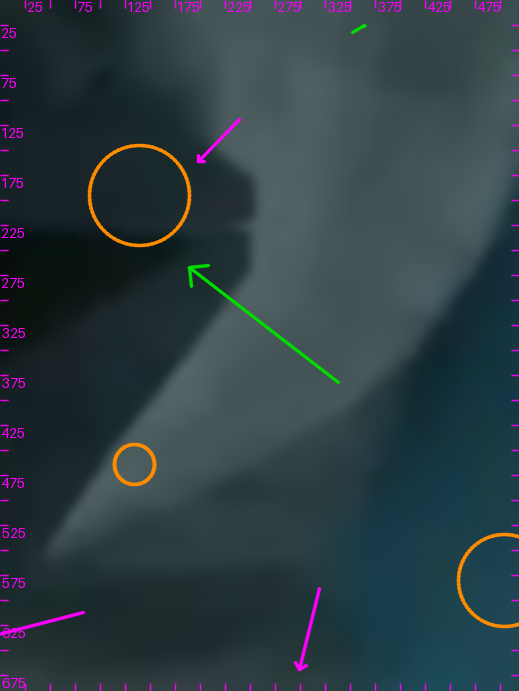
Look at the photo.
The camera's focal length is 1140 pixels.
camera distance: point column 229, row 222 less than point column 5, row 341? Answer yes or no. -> No
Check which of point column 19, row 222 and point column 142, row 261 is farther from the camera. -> point column 142, row 261
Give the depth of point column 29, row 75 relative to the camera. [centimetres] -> 6.4
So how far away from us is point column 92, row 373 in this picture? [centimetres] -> 7.7
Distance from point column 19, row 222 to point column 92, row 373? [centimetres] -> 1.3
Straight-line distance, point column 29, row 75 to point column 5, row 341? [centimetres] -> 1.7
